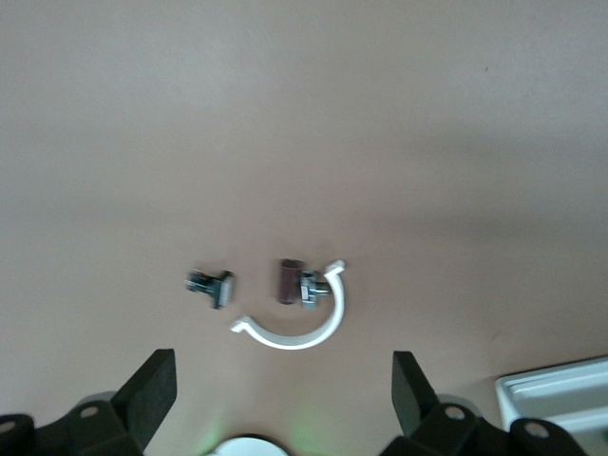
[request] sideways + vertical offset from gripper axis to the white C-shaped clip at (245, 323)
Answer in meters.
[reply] Left: 0.085 m / down: 0.113 m
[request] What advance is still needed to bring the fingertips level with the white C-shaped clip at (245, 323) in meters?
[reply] 0.391 m
